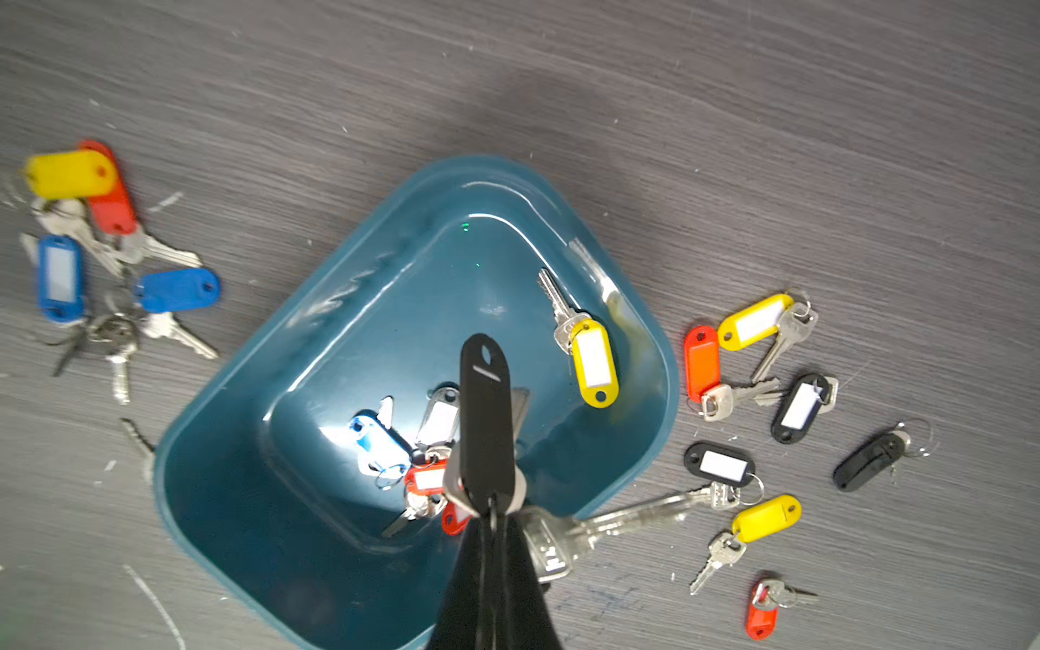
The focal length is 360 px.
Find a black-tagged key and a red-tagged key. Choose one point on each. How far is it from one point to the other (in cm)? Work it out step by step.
Black-tagged key: at (807, 396), depth: about 23.1 cm
Red-tagged key: at (702, 339), depth: about 22.7 cm
Gap in the image plane: about 7.7 cm
Depth gap = 23.1 - 22.7 = 0.4 cm
Straight-line distance = sqrt(gap in the image plane^2 + depth gap^2) = sqrt(7.7^2 + 0.4^2) = 7.7 cm
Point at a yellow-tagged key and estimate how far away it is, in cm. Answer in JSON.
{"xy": [749, 326], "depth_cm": 22.4}
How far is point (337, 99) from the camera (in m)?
0.204
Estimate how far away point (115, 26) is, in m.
0.198
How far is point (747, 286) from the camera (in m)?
0.222
